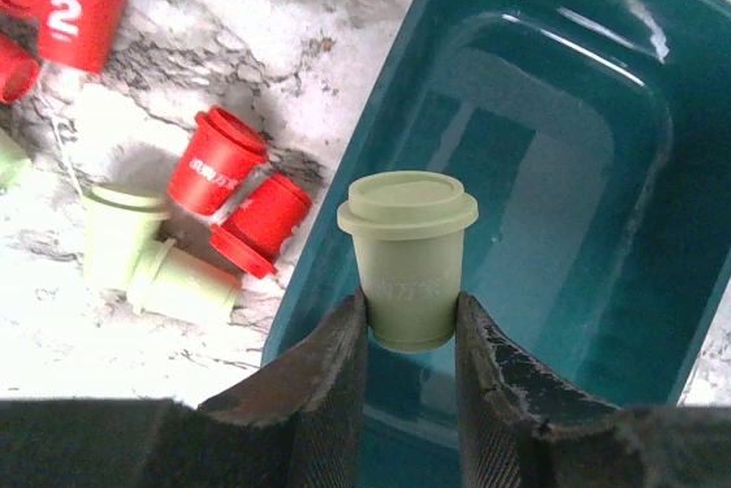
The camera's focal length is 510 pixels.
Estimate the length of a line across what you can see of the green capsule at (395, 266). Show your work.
True size ≈ 5.0 cm
Edges: (379, 343), (417, 171)
Apparent size = √((417 − 379)² + (343 − 171)²) = 176 px
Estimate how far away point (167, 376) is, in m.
0.251
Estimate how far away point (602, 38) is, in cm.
25.5
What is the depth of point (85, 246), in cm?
22.3
